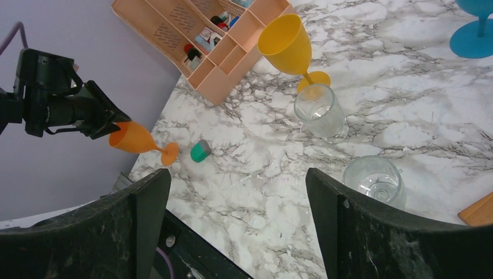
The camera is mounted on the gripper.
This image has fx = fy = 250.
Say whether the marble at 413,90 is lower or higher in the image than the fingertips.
higher
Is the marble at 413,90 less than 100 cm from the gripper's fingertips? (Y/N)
Y
